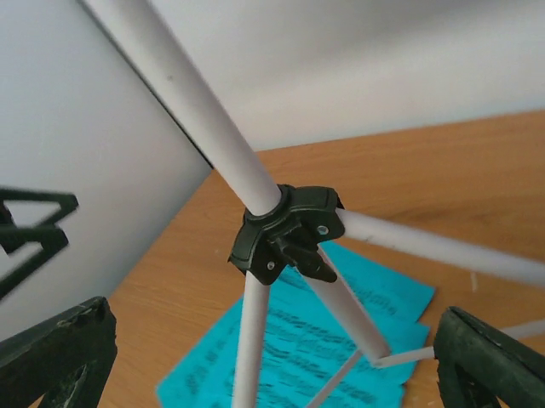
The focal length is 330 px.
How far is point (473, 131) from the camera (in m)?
0.471
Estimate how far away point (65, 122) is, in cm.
68.4
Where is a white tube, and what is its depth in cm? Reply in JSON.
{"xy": [402, 238], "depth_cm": 16.6}
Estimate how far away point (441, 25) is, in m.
0.428
